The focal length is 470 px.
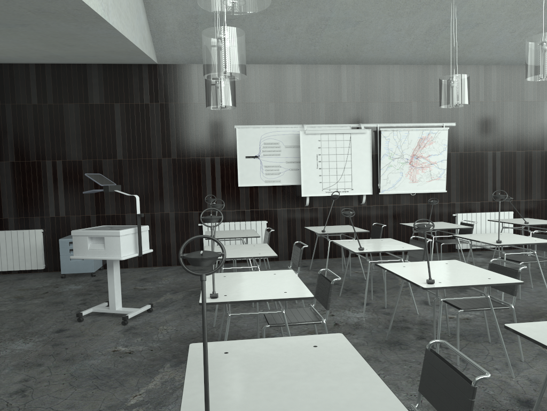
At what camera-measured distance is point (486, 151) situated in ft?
27.3

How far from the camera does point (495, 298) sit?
3599 millimetres

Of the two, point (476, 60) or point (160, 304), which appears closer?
point (160, 304)

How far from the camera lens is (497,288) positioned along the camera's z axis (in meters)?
3.63

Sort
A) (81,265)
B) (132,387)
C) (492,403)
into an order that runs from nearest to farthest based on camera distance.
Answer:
(492,403) → (132,387) → (81,265)

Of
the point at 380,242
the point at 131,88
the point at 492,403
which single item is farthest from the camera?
the point at 131,88

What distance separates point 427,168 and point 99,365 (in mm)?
6247

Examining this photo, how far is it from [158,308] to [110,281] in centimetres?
65

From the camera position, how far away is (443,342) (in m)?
1.94

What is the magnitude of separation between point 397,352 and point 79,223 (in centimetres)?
560

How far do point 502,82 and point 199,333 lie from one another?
7003 mm

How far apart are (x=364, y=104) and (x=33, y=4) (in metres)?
5.78

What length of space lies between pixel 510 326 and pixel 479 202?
21.8 feet

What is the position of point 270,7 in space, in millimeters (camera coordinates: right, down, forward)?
(-40, -2676, 6404)

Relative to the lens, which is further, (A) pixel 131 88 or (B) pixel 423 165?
(B) pixel 423 165

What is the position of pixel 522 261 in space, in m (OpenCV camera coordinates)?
(2.71, 0.61, 5.16)

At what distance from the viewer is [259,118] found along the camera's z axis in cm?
779

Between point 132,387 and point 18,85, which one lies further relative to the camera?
point 18,85

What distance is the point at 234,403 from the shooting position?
1.56 metres

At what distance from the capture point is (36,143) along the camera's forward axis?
290 inches

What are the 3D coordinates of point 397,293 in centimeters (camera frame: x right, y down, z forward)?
(146, 103, 556)

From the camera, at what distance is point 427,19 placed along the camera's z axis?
22.6 feet

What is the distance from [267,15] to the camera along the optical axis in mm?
6566
